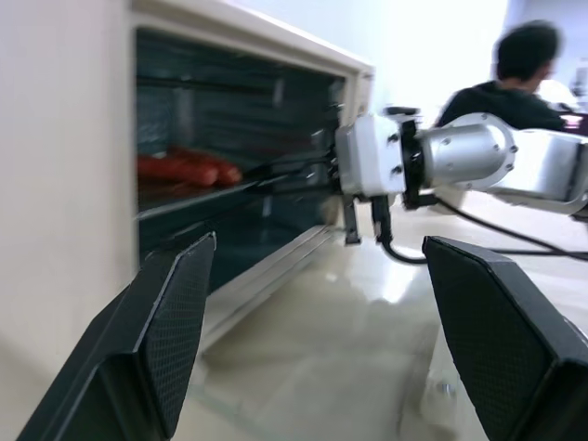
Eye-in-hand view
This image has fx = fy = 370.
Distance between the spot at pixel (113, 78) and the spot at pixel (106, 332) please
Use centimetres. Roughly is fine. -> 11cm or so.
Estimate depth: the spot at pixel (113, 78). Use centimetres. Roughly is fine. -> Estimated at 13cm.
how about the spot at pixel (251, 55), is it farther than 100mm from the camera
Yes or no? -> Yes.
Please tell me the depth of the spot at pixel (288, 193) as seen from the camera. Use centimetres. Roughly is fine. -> Looks like 32cm.
